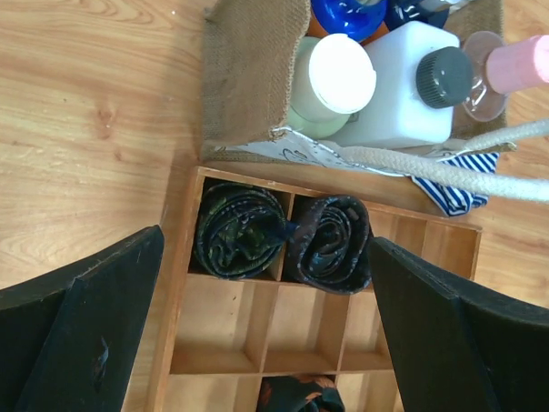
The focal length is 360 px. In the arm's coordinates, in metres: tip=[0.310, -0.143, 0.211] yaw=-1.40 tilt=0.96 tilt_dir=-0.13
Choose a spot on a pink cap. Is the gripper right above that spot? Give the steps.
Pink cap: pixel (520, 65)
Spot straight below the gripper: (194, 221)
Gap right in the image ≈ 0.166 m
Gap up in the image ≈ 0.103 m
Image right, in the arm's axes = (cos(yaw), sin(yaw)) = (cos(-1.40), sin(-1.40)) = (0.170, -0.985)
Image up, in the arm's axes = (-sin(yaw), cos(yaw)) = (0.985, 0.170)
Move = gap right * image right + gap up * image up = 0.166 * (0.170, -0.985) + 0.103 * (0.985, 0.170) = (0.130, -0.146) m
Goal = tip + move = (0.310, -0.143) + (0.130, -0.146) = (0.440, -0.289) m
Length of the move = sqrt(0.130^2 + (-0.146)^2) = 0.195 m
Lined up (within 0.02 m)? 0.195 >= 0.02, so no
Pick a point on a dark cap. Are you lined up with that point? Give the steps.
Dark cap: pixel (445, 70)
Spot straight below the gripper: (194, 221)
Gap right in the image ≈ 0.118 m
Gap up in the image ≈ 0.096 m
Image right, in the arm's axes = (cos(yaw), sin(yaw)) = (cos(-1.40), sin(-1.40)) = (0.170, -0.985)
Image up, in the arm's axes = (-sin(yaw), cos(yaw)) = (0.985, 0.170)
Move = gap right * image right + gap up * image up = 0.118 * (0.170, -0.985) + 0.096 * (0.985, 0.170) = (0.115, -0.100) m
Goal = tip + move = (0.310, -0.143) + (0.115, -0.100) = (0.425, -0.243) m
Length of the move = sqrt(0.115^2 + (-0.100)^2) = 0.152 m
Lined up (within 0.02 m)? 0.152 >= 0.02, so no
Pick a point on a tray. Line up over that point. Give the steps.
Tray: pixel (231, 334)
Spot straight below the gripper: (194, 221)
Gap right in the image ≈ 0.049 m
Gap up in the image ≈ -0.114 m
Image right, in the arm's axes = (cos(yaw), sin(yaw)) = (cos(-1.40), sin(-1.40)) = (0.170, -0.985)
Image up, in the arm's axes = (-sin(yaw), cos(yaw)) = (0.985, 0.170)
Move = gap right * image right + gap up * image up = 0.049 * (0.170, -0.985) + (-0.114) * (0.985, 0.170) = (-0.104, -0.068) m
Goal = tip + move = (0.310, -0.143) + (-0.104, -0.068) = (0.206, -0.211) m
Length of the move = sqrt((-0.104)^2 + (-0.068)^2) = 0.124 m
Lined up to begin with (within 0.02 m)? 0.124 >= 0.02, so no
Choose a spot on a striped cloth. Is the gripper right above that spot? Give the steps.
Striped cloth: pixel (455, 202)
Spot straight below the gripper: (194, 221)
Gap right in the image ≈ 0.324 m
Gap up in the image ≈ 0.023 m
Image right, in the arm's axes = (cos(yaw), sin(yaw)) = (cos(-1.40), sin(-1.40)) = (0.170, -0.985)
Image up, in the arm's axes = (-sin(yaw), cos(yaw)) = (0.985, 0.170)
Move = gap right * image right + gap up * image up = 0.324 * (0.170, -0.985) + 0.023 * (0.985, 0.170) = (0.078, -0.315) m
Goal = tip + move = (0.310, -0.143) + (0.078, -0.315) = (0.388, -0.458) m
Length of the move = sqrt(0.078^2 + (-0.315)^2) = 0.325 m
Lined up (within 0.02 m)? 0.325 >= 0.02, so no
